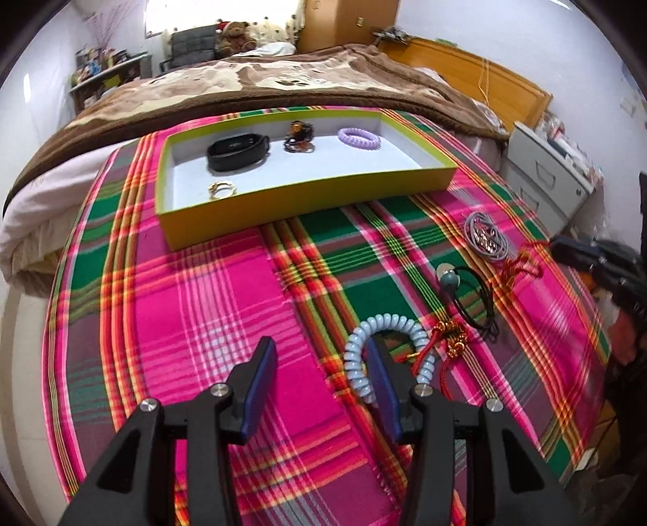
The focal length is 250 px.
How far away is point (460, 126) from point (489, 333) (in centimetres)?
75.3

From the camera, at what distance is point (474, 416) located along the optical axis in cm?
6.4

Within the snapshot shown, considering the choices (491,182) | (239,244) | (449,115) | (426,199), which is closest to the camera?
(239,244)

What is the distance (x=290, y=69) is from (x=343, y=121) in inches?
41.91

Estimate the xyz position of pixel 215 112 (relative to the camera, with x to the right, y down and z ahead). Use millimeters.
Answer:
(-214, -338, 391)

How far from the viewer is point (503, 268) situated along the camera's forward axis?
0.595 feet

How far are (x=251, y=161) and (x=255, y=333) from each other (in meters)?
0.169

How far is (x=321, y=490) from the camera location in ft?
0.284

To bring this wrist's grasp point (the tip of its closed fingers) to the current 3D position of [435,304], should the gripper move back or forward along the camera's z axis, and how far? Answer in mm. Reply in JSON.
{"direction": "forward", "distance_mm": 25}

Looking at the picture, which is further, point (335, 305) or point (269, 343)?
point (335, 305)

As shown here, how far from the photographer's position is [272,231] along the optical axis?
173 millimetres

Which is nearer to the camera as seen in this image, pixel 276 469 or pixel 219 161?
pixel 276 469

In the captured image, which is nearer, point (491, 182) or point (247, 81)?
point (491, 182)

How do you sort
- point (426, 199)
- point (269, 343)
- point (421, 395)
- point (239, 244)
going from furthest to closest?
point (426, 199) → point (239, 244) → point (269, 343) → point (421, 395)

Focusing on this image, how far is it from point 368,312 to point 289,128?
23.8cm

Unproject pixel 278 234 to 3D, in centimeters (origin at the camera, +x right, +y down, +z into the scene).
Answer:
(-2.9, -3.1, 17.2)

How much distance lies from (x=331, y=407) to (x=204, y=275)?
10.8cm

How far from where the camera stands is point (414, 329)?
0.134m

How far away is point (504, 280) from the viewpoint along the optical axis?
0.579ft

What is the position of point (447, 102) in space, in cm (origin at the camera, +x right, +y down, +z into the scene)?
(49.3, -68.3, 69.1)

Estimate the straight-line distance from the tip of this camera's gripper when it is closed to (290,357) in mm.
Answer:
18

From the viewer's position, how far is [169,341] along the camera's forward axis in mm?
118

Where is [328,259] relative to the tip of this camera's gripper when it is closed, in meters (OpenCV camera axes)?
(0.006, -0.047, 0.034)

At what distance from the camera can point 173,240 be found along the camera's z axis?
0.481 feet

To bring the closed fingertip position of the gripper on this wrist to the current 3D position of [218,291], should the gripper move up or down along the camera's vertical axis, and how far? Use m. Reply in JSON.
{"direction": "up", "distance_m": 0.027}

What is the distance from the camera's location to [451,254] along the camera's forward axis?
0.185 m
